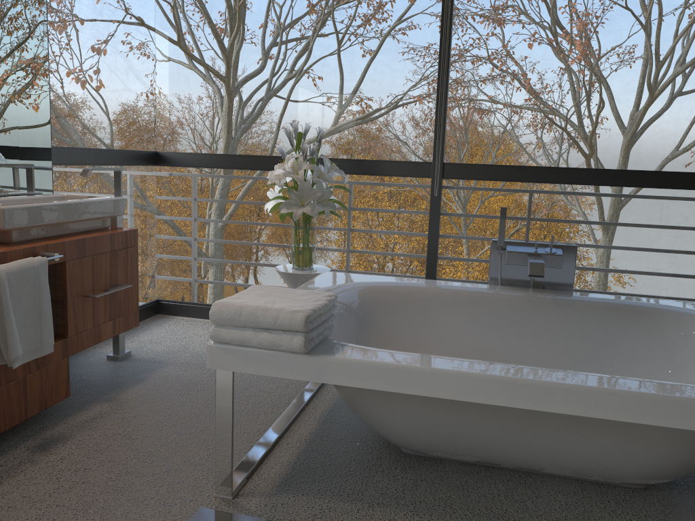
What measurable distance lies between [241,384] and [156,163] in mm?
1759

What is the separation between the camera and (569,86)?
4.84 m

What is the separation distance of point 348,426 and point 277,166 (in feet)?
4.58

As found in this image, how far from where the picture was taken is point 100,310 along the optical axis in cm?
265

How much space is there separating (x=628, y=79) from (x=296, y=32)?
2972mm

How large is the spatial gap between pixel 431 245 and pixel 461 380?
192 centimetres

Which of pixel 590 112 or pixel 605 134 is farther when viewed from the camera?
pixel 590 112

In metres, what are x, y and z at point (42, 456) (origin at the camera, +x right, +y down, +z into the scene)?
(-1.07, 0.71, 2.11)

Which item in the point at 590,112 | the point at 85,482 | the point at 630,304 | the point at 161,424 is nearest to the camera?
the point at 85,482

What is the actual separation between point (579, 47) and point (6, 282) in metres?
11.4

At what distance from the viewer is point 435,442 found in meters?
2.06

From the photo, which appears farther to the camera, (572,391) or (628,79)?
(628,79)

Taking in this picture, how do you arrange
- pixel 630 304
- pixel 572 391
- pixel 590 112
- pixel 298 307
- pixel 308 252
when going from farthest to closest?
pixel 590 112 > pixel 308 252 > pixel 630 304 > pixel 298 307 > pixel 572 391

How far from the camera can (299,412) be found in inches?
101

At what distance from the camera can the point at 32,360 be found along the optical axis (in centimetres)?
228

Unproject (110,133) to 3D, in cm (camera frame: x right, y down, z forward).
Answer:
(-571, -291, 1452)

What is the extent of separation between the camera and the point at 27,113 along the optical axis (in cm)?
277

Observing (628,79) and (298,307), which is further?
(628,79)

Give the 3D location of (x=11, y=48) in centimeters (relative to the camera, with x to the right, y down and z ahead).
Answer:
(-147, -90, 263)

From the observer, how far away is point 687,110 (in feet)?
15.4

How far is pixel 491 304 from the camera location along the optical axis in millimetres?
2740

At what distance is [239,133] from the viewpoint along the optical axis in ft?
55.7

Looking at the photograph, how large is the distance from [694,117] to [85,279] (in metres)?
16.0
